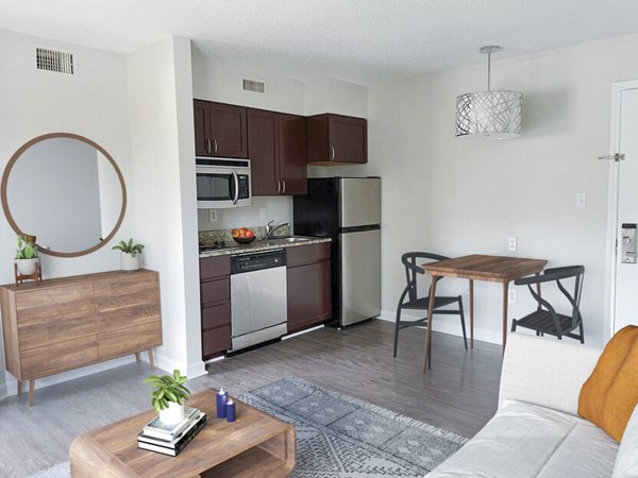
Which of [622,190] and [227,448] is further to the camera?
[622,190]

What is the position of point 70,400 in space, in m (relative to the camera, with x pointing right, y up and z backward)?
(-1.66, -1.09, -3.34)

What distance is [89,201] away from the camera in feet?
12.6

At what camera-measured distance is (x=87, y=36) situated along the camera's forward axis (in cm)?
351

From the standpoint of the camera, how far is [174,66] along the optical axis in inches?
140

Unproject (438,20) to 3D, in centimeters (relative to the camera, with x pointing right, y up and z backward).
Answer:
(78, 143, -327)

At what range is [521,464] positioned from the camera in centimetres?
169

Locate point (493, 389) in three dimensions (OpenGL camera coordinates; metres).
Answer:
(1.19, -1.03, -3.41)

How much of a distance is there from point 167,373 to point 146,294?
2.07 feet

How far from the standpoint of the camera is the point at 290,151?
4832 millimetres

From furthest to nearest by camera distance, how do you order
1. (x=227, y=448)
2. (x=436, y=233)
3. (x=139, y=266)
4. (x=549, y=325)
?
1. (x=436, y=233)
2. (x=139, y=266)
3. (x=549, y=325)
4. (x=227, y=448)

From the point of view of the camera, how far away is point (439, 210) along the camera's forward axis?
15.6ft

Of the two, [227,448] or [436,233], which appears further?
[436,233]

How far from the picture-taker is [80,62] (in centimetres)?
372

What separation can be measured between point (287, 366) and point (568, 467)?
250 cm

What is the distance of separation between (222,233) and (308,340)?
1267 mm

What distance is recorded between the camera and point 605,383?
1893 millimetres

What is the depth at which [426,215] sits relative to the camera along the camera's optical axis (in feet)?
15.9

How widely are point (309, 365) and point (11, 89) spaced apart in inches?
114

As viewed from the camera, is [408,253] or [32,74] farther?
[408,253]

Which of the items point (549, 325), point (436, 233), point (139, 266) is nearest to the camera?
point (549, 325)

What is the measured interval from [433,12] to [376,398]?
2.49 meters

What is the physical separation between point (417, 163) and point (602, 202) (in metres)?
1.67
